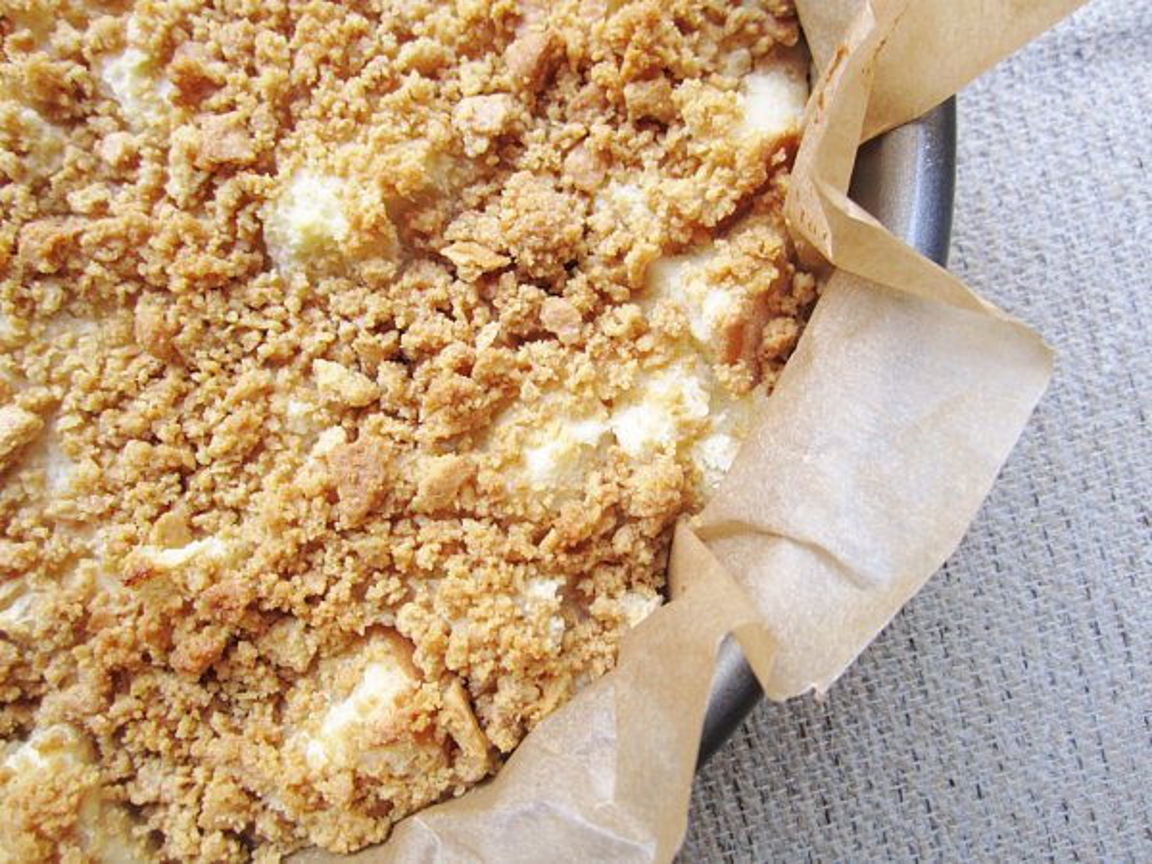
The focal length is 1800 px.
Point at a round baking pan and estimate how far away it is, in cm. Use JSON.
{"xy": [912, 216], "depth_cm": 24.7}
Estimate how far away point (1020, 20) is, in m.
0.245
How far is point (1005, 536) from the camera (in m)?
0.316
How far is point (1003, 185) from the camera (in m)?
0.326
